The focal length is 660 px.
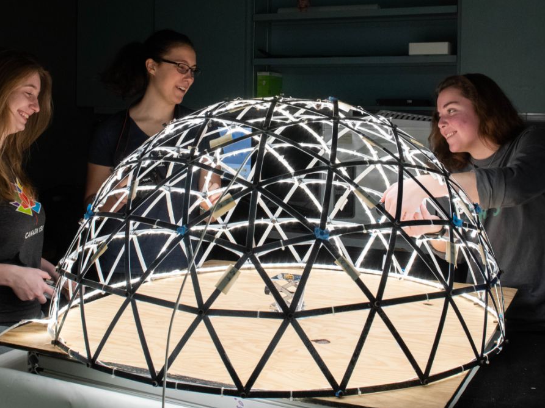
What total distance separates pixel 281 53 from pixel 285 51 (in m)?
0.02

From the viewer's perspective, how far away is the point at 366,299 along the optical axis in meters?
1.45

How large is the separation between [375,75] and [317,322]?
11.0ft

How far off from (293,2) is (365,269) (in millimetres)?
3146

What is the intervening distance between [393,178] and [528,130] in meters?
1.61

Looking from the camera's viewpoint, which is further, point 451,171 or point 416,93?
point 416,93

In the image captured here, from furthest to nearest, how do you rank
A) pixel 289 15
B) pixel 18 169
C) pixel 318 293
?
pixel 289 15
pixel 18 169
pixel 318 293

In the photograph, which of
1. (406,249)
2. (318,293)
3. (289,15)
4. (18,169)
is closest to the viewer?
(318,293)

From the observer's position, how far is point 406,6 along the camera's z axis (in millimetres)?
4295

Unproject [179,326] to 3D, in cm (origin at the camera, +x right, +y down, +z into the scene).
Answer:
(-17, 23, 122)

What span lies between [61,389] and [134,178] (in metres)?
0.35

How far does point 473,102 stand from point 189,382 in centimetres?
145

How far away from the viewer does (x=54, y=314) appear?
1.19m

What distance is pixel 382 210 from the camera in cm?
94

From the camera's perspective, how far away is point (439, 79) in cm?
425

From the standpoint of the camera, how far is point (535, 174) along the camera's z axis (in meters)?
1.83

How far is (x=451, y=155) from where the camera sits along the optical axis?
2.25 metres

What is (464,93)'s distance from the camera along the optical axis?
81.7 inches

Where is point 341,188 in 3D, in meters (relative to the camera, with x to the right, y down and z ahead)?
(0.39, -0.09, 3.74)

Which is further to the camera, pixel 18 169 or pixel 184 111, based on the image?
pixel 184 111

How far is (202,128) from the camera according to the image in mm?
1137

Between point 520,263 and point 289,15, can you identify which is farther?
point 289,15

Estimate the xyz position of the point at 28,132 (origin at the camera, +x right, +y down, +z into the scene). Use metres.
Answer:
(-0.74, -0.22, 1.98)
